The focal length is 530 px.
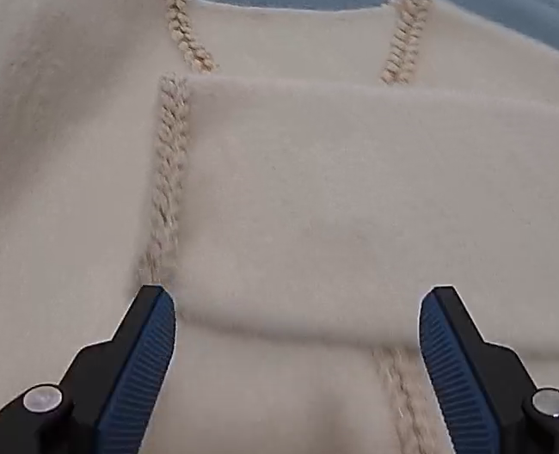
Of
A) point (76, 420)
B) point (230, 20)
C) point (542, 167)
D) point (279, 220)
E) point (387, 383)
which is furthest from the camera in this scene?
point (230, 20)

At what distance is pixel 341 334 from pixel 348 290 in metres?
0.021

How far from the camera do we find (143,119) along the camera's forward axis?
0.277 metres

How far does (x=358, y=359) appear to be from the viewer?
21.9 centimetres

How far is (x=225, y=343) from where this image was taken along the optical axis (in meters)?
0.217

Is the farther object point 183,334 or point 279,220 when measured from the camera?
point 279,220

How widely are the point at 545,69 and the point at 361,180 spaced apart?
198mm

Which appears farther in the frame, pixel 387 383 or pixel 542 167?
pixel 542 167

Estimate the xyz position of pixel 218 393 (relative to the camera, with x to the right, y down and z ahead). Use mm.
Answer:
(-25, 67, 205)

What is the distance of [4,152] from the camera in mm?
227

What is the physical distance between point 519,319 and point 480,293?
2.5 centimetres

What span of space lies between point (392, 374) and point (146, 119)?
0.595 ft

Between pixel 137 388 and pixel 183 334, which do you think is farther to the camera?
pixel 183 334

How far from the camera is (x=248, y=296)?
228mm

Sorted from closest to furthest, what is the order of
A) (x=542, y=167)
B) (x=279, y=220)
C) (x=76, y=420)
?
(x=76, y=420)
(x=279, y=220)
(x=542, y=167)

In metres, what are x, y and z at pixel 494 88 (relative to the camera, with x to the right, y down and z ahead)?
(0.146, -0.092, 0.330)

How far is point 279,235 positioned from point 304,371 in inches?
2.60

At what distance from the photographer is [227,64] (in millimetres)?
312

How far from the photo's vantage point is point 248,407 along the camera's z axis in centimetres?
20.3

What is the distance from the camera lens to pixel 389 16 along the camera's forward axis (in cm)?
35.2

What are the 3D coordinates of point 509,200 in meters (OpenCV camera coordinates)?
(0.126, -0.012, 0.273)

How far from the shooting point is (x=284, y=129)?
0.283 meters

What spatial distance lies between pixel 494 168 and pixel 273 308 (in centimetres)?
15.2
